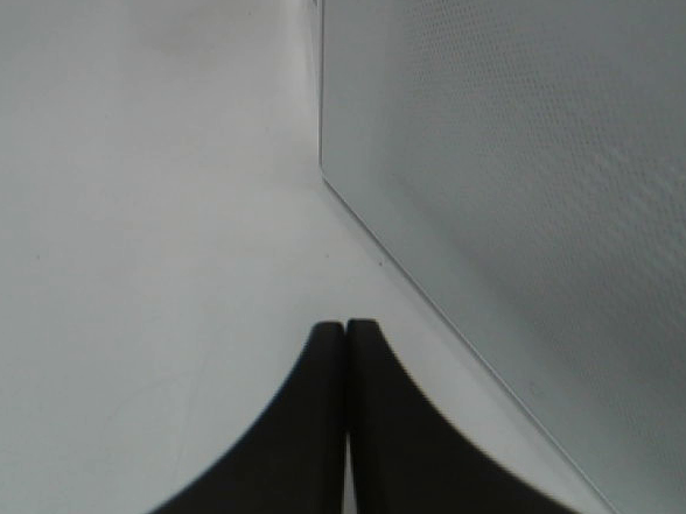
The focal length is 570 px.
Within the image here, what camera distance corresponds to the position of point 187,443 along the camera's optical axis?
29.0 cm

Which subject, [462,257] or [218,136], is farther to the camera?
[218,136]

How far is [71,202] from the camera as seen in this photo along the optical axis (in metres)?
0.35

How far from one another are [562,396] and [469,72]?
0.15m

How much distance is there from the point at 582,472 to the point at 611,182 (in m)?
0.18

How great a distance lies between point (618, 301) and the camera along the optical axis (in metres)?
0.18

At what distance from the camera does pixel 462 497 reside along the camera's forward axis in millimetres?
63

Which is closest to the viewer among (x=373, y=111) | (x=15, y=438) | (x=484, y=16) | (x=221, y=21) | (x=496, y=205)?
(x=484, y=16)

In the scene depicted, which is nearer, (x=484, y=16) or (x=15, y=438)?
(x=484, y=16)

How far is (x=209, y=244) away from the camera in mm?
340

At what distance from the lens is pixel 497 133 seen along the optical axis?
19.1cm

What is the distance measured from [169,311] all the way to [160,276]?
0.89 inches

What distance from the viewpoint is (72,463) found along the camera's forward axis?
0.28 meters

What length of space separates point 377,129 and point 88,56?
25.4cm

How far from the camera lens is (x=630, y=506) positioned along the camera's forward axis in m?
0.26

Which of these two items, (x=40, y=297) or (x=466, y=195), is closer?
(x=466, y=195)

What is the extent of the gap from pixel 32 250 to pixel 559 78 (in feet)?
0.98

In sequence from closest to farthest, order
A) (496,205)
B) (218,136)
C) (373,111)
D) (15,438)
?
(496,205) < (373,111) < (15,438) < (218,136)

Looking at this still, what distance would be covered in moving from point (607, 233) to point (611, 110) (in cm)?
4.0

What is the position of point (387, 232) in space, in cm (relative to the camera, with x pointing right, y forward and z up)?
(2.5, 31.8, 1.4)

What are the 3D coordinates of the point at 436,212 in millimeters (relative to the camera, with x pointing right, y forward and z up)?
(42, 256, 20)

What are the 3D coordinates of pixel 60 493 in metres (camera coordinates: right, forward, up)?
(-0.132, 0.278, -0.111)

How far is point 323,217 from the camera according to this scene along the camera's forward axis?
0.35 meters
